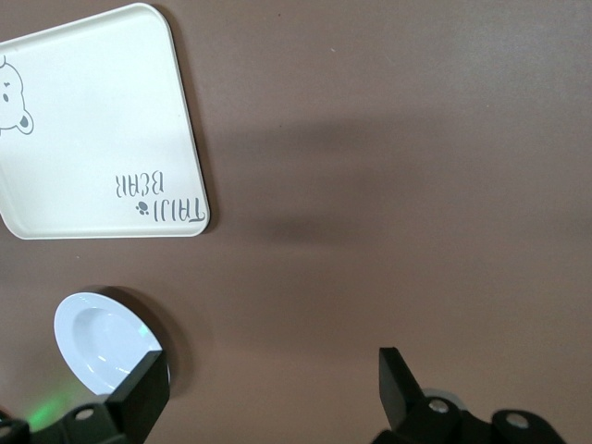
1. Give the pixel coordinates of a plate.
column 99, row 348
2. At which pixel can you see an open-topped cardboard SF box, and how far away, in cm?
No open-topped cardboard SF box in view.
